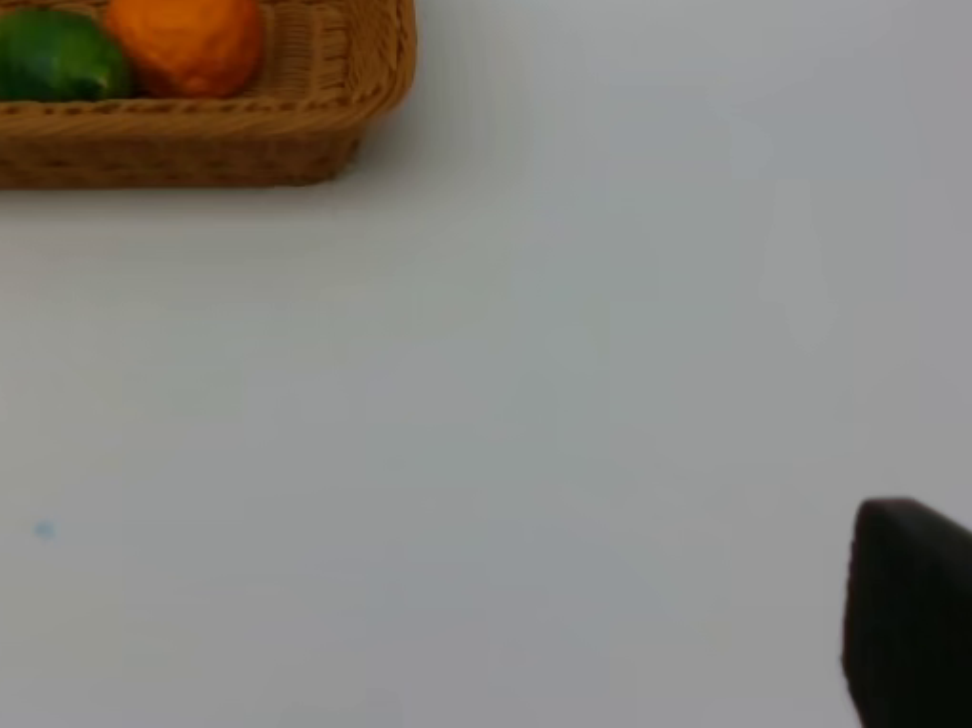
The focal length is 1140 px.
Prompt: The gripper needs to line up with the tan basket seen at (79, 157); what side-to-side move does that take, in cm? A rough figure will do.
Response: Left by 13 centimeters.

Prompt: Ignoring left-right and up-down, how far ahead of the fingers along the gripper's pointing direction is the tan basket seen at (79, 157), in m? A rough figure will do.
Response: 0.41 meters.

